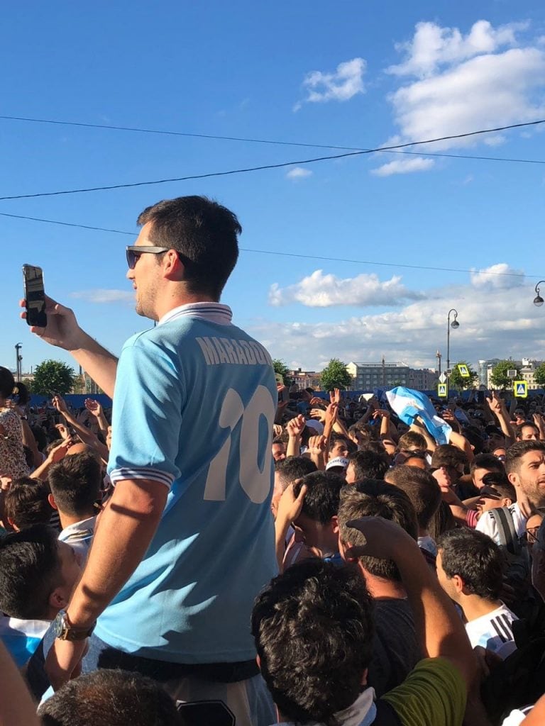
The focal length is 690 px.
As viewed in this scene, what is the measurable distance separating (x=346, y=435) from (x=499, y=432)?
4.27 metres

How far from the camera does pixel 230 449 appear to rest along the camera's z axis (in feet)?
6.50

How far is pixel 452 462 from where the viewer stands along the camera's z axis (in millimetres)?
6117

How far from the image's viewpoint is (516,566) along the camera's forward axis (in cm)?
378

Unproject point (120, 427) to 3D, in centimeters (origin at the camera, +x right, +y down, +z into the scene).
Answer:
(-40, 17, 180)

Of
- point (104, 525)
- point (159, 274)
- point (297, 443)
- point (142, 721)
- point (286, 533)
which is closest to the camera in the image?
point (142, 721)

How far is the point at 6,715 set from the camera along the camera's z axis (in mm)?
1024

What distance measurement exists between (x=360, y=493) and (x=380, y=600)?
1.84 feet

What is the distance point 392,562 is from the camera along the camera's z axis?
2459 millimetres

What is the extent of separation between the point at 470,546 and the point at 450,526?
5.94 ft

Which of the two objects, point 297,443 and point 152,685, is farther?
point 297,443

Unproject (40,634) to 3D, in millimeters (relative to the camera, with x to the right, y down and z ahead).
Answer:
(-852, 995, 2518)

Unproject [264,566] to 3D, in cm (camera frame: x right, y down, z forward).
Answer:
(-2, 62, 207)

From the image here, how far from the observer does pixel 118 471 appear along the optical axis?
68.3 inches

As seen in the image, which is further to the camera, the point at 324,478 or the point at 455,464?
the point at 455,464

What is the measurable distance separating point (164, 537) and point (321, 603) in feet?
1.54

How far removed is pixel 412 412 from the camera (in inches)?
340

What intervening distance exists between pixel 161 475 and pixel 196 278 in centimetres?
70

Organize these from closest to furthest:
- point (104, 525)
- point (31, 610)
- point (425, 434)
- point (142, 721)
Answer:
1. point (142, 721)
2. point (104, 525)
3. point (31, 610)
4. point (425, 434)

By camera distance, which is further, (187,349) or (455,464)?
(455,464)

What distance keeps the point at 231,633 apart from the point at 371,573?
0.74 meters

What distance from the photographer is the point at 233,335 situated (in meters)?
2.15

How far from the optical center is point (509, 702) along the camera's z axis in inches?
83.4
